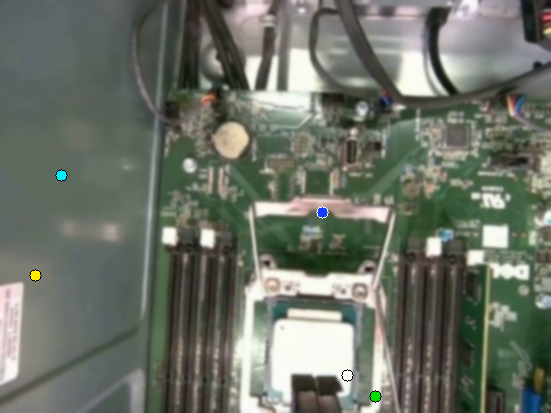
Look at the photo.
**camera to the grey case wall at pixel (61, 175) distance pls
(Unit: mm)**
146mm

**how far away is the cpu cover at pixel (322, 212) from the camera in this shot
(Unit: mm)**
220mm

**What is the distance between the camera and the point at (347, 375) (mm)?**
205mm

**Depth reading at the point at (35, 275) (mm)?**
133mm

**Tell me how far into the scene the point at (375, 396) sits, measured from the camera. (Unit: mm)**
209mm

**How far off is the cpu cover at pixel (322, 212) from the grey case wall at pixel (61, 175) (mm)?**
127mm

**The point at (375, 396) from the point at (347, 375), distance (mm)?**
21mm

